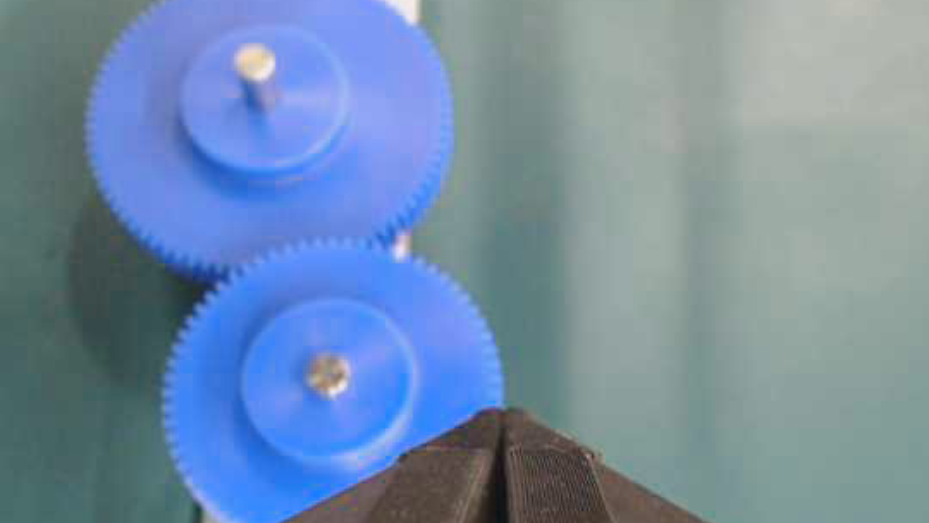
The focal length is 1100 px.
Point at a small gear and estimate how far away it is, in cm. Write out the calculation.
Pixel: (334, 356)
Edge pixels: (169, 441), (464, 291)
Span in the image = √((464 − 169)² + (441 − 291)²) = 331 px
Real span ≈ 9.8 cm
Distance = focal length × real span ÷ span in the image = 1100 × 9.8 ÷ 331 = 32.6 cm
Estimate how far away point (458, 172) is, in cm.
44.1
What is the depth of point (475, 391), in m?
0.325
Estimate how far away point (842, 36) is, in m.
0.475
